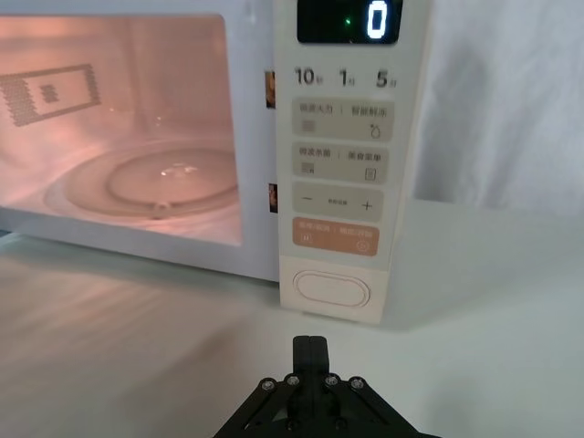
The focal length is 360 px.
- what length is the oval button at (327, 287)
1. 2.3 inches 2. 4.7 inches 3. 1.1 inches 4. 0.6 inches
- 1
- Guess how far the oval button at (327, 287) is from the lens.
1. 5.0 inches 2. 10.7 inches
- 2
